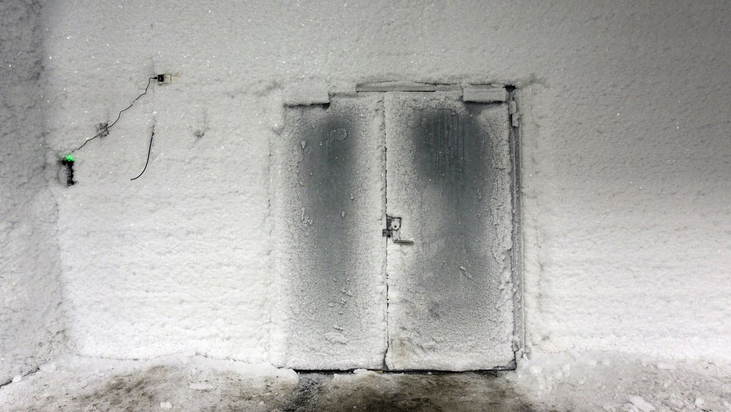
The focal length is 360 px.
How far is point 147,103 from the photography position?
203 centimetres

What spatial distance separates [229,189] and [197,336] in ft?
2.83

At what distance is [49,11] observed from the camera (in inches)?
79.6

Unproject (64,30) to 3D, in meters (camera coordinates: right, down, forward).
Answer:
(-1.71, -0.99, 2.02)

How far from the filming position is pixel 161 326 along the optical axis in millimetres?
2051

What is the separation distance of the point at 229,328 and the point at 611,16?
2736 mm

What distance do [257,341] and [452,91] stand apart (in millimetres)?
1798

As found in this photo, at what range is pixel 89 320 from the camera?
2078 mm

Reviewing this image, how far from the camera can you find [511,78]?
197 cm

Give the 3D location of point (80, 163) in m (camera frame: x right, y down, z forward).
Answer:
(-1.65, -0.25, 2.05)

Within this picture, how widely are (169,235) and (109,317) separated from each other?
23.6 inches

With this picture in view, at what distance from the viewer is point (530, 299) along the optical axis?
6.57ft

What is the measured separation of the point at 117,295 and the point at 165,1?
1.69 m

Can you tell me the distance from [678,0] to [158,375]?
3486 millimetres

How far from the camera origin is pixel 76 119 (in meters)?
2.04

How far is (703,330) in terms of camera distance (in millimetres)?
1978

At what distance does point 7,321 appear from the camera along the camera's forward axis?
189 cm

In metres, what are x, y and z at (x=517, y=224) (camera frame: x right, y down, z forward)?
(0.85, 0.10, 1.98)
